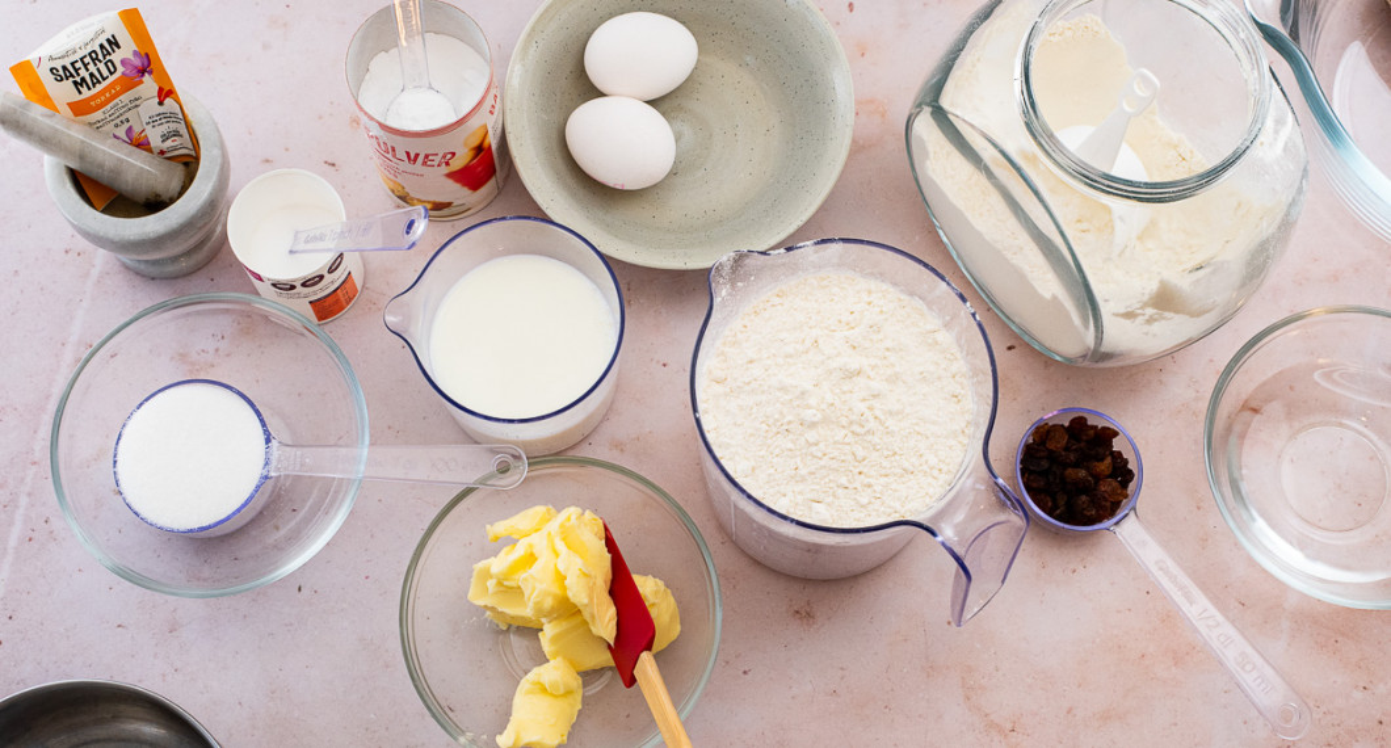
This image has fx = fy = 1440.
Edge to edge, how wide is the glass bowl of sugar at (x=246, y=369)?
14.9 centimeters
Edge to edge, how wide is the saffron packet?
6.8 centimeters
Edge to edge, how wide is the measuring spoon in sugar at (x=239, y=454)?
5.7 centimeters
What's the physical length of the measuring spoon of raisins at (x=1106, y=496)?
19.2 centimeters
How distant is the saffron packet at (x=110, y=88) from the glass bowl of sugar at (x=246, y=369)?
14.3 centimeters
